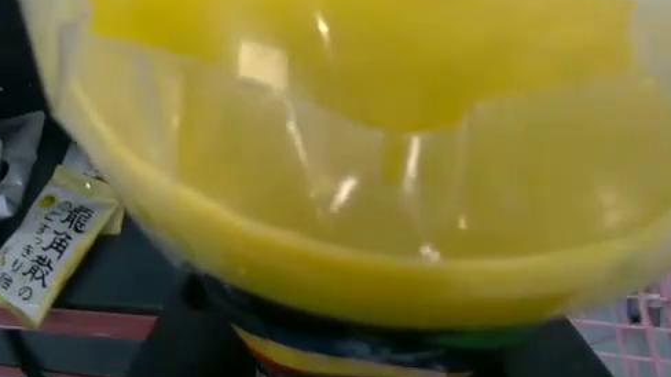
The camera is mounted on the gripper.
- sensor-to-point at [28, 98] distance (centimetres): 65
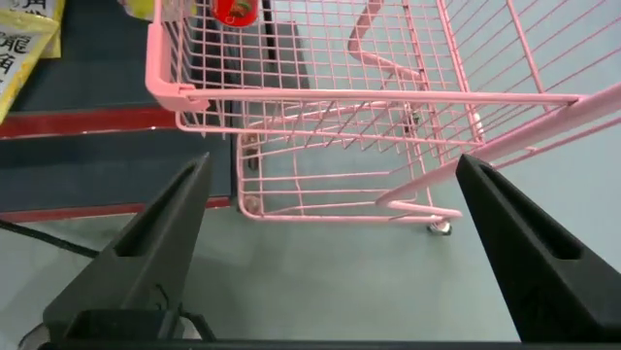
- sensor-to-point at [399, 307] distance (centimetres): 96
